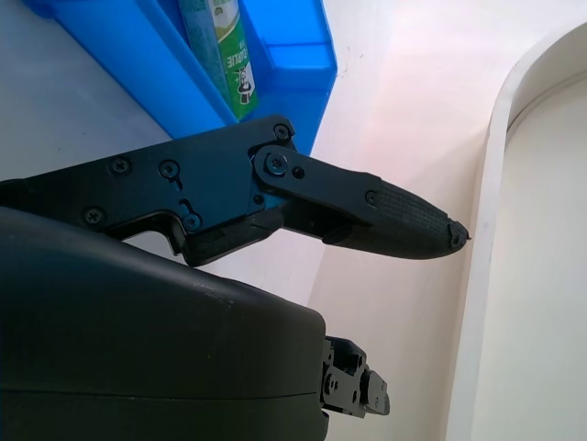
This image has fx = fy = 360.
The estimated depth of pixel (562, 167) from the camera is 0.687 metres.
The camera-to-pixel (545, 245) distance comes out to 0.648 metres.
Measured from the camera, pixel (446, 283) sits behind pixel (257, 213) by 0.581 metres.
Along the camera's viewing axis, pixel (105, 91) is 0.217 metres out.
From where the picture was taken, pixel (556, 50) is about 0.656 metres away.
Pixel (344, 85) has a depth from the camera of 0.605 metres.
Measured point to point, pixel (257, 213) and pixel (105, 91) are 0.187 metres apart.
